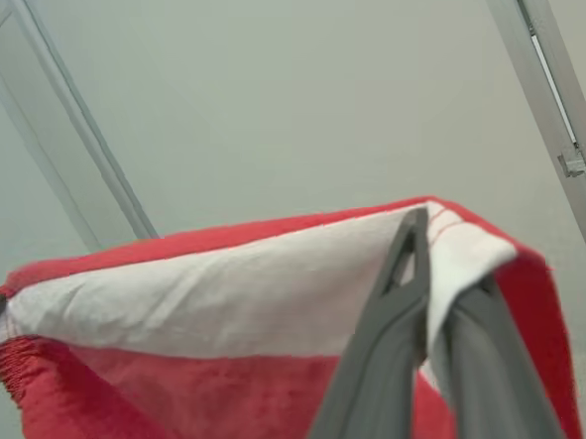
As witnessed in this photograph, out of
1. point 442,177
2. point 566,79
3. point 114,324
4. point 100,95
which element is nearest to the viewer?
point 114,324

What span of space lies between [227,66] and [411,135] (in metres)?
0.382

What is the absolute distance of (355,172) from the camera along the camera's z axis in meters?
0.848

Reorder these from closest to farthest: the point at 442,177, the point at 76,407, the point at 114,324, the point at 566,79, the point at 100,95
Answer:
1. the point at 114,324
2. the point at 76,407
3. the point at 566,79
4. the point at 442,177
5. the point at 100,95

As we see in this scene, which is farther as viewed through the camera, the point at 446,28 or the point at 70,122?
the point at 70,122

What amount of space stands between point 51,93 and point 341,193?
727 mm

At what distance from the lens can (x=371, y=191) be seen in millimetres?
841

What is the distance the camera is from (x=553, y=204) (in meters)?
0.652

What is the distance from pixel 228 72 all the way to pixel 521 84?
0.539m

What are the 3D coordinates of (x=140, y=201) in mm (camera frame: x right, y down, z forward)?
(-340, -45, 1246)

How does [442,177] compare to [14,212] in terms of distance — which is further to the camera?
[14,212]

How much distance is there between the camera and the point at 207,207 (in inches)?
43.86

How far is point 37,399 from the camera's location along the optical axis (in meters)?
0.276

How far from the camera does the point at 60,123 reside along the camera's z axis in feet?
4.036

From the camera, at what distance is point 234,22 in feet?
2.900

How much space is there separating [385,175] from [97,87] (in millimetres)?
710

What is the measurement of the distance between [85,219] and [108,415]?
1.105 m

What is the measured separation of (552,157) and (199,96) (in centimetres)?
67.3

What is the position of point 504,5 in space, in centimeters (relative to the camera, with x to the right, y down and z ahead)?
(27.9, -29.0, 59.6)

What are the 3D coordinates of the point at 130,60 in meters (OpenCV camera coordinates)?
(-0.324, -0.327, 1.083)

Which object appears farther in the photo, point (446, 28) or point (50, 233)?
point (50, 233)

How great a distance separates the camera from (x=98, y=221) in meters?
1.280

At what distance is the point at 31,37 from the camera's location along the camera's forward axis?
1.171 m
